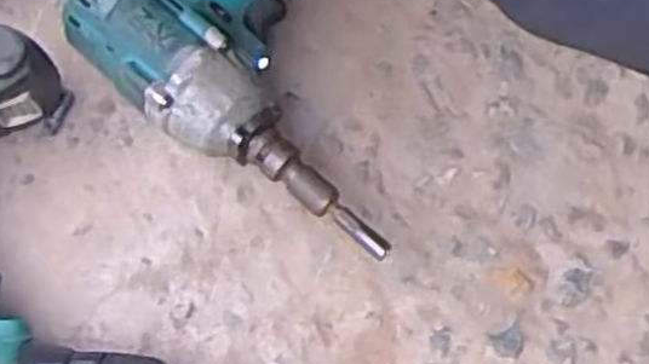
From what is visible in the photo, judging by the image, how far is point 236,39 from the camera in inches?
19.97

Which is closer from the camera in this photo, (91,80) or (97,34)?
(97,34)

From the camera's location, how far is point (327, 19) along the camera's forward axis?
563 mm

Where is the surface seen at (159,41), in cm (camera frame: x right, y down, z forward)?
(-8.4, -7.2, 48.8)

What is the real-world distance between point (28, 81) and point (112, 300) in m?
0.124

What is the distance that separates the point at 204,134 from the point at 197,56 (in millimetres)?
40

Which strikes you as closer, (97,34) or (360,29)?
(97,34)

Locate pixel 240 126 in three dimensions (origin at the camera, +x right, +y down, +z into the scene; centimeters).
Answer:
(-4.3, -2.8, 48.5)

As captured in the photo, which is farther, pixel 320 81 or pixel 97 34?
pixel 320 81

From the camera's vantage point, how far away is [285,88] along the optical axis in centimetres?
54.7

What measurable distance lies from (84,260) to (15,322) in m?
0.056

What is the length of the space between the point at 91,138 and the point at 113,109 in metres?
0.021

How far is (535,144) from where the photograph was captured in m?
0.535

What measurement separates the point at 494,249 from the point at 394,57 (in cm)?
12.6

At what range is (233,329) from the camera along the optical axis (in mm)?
507

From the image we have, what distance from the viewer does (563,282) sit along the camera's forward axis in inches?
20.22

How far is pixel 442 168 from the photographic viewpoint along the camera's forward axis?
1.743ft

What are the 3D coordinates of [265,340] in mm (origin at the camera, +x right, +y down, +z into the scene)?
(-31, 84, 505)

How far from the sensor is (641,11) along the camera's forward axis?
18.9 centimetres

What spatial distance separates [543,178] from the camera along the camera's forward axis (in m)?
0.530

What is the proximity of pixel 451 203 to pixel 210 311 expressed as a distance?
143 millimetres
